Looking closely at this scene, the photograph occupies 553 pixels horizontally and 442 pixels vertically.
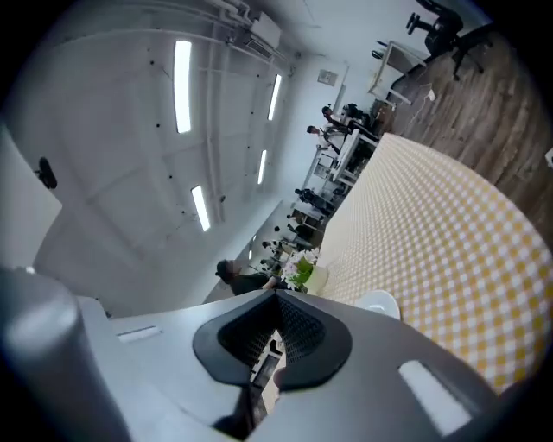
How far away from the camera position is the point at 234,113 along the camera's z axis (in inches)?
101.99

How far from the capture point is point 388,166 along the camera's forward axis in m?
0.397

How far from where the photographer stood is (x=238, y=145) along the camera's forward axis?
3360mm

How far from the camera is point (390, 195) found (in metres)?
0.335

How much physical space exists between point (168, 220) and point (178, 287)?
182.7cm

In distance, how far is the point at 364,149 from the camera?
2.365 m

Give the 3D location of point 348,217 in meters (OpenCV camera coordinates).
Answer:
(0.385, -0.027, 0.648)

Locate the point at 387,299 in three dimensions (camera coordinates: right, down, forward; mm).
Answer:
(216, 150, 187)

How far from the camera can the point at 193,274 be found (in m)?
3.131

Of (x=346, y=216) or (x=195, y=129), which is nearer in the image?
(x=346, y=216)

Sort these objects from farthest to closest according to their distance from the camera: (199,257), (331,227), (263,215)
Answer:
1. (263,215)
2. (199,257)
3. (331,227)

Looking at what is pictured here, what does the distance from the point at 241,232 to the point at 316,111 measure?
4.677m

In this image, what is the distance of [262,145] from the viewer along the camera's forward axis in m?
4.216

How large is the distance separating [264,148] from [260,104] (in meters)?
1.567

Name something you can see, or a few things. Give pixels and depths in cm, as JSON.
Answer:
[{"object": "plate", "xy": [378, 304], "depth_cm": 20.3}]

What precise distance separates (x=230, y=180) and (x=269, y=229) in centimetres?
260.2

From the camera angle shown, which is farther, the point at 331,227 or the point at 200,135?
the point at 200,135

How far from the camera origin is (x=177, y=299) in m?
2.640
